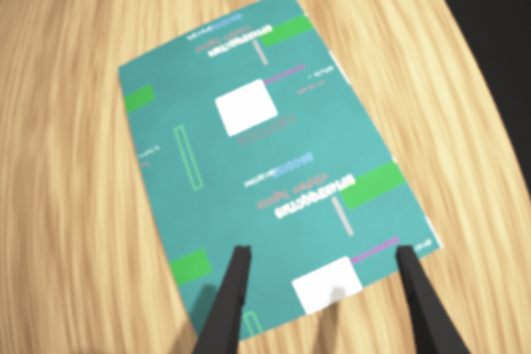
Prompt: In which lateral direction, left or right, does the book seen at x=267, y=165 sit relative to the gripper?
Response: left

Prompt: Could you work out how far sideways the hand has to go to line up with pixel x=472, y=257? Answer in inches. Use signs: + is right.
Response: 4.1

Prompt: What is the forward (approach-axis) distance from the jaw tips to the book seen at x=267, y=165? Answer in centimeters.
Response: 10.1

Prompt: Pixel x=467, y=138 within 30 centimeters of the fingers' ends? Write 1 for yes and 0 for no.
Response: 1

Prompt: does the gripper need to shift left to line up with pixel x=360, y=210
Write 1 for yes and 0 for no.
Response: 0

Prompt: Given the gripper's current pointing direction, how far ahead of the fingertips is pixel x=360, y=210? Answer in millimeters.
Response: 72

